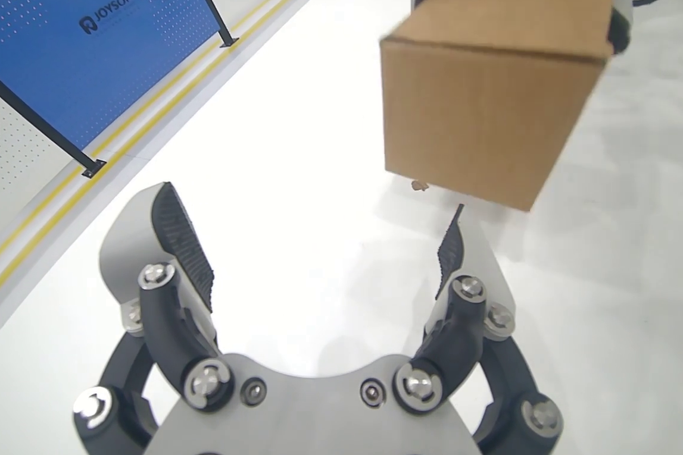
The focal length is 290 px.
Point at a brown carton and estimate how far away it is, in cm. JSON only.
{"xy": [492, 71], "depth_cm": 10.5}
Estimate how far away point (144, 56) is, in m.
1.844
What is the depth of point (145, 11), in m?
1.771
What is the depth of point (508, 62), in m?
0.100
